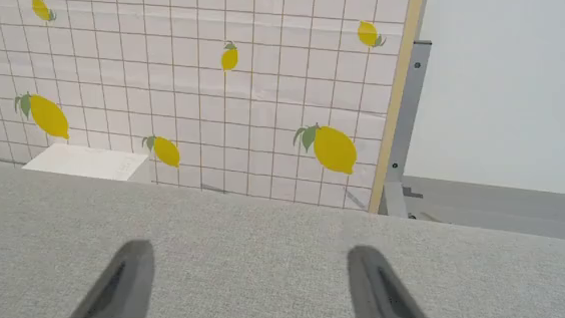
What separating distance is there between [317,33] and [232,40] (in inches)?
5.77

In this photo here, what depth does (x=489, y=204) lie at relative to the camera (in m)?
1.161

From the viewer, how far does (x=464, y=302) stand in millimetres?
336

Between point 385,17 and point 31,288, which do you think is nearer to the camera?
point 31,288

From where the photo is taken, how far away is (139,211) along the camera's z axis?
41.1 centimetres

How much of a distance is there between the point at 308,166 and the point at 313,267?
61.6cm

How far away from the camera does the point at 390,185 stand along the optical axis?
112.4 centimetres

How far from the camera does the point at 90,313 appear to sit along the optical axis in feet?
0.267

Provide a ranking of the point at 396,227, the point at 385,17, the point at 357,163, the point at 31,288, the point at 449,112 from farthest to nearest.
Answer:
1. the point at 449,112
2. the point at 357,163
3. the point at 385,17
4. the point at 396,227
5. the point at 31,288

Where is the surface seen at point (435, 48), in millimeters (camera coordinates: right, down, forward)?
(299, -215, 1040)

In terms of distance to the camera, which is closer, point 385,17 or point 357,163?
point 385,17

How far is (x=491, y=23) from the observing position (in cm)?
100.9

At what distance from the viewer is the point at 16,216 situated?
387 millimetres

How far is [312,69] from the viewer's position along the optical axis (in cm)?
89.0

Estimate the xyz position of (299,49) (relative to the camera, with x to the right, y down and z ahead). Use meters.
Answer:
(0.026, -0.185, 0.880)

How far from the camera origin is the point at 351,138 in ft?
3.061

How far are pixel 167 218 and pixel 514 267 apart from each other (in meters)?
0.274

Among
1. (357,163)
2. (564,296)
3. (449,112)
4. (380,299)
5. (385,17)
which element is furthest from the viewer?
(449,112)

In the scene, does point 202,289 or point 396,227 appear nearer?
point 202,289

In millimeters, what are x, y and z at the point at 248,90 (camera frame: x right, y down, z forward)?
(-63, -123, 924)

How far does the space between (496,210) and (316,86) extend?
55.4 cm

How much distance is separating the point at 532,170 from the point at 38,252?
1.051 meters

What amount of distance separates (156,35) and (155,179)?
0.291 m
